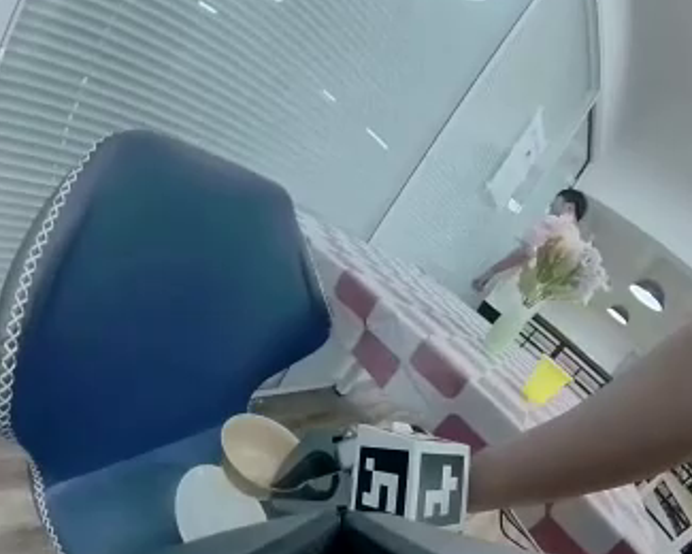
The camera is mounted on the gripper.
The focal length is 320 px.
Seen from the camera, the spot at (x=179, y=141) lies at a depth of 12.2 in.
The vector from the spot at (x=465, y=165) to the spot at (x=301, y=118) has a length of 33.7 in.
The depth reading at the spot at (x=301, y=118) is 31.3 in.
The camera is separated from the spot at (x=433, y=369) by 16.6 in.
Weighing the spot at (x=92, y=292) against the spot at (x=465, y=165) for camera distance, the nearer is the spot at (x=92, y=292).
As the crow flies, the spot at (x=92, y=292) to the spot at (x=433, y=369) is 15.8 in.
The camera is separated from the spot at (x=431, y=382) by 16.5 in.
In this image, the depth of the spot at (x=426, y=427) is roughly 16.0 in.
